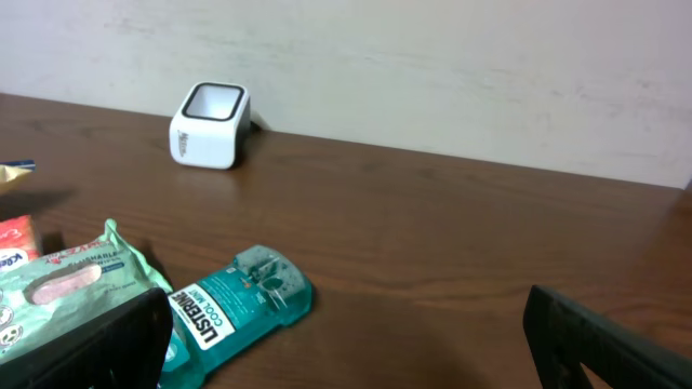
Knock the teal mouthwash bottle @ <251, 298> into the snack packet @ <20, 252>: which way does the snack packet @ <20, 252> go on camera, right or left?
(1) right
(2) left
2
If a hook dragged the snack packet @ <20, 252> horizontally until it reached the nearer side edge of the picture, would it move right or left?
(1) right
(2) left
2
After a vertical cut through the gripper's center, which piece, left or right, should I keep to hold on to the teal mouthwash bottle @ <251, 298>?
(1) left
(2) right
1
